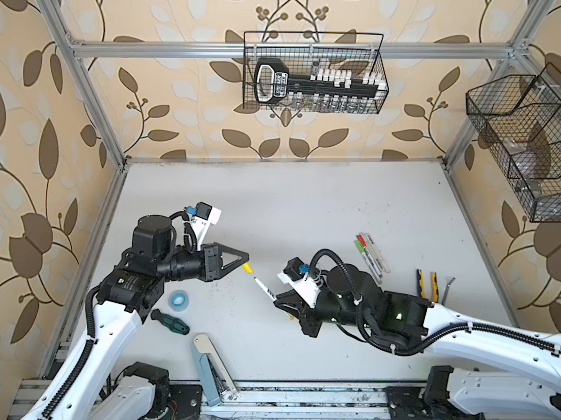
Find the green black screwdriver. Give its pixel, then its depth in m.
(176, 325), 0.847 m
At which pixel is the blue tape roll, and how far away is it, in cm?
(178, 300), 91.1 cm
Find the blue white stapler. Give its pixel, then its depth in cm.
(219, 386), 75.1 cm
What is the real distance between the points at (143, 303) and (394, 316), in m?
0.394
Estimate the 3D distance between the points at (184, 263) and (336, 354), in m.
0.452
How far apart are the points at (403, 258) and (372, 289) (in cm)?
47.9
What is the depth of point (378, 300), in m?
0.569
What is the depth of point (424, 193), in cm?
115.3
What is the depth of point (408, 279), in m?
0.938
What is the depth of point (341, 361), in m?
0.814
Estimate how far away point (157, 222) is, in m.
0.583
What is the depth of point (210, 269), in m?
0.616
